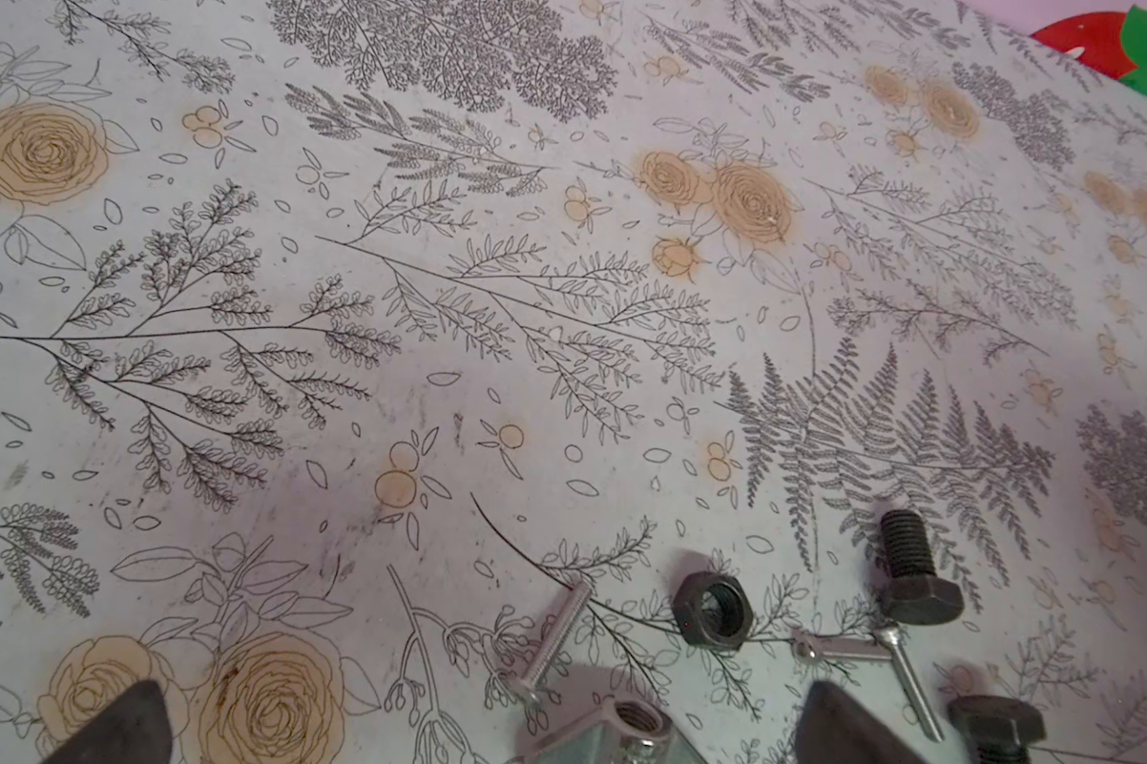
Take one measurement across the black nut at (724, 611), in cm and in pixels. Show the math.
Real span ≈ 2.6 cm
Edge pixels: (672, 605), (753, 615)
Span in the image = √((753 - 672)² + (615 - 605)²) = 82 px
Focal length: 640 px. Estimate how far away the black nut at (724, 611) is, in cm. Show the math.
Depth = focal length · real span / span in the image = 640 · 2.6 / 82 = 20.3 cm
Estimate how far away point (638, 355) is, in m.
0.243
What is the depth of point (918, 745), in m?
0.208
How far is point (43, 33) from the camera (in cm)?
23.4
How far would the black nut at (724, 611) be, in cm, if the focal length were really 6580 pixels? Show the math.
Depth = focal length · real span / span in the image = 6580 · 2.6 / 82 = 208.6 cm
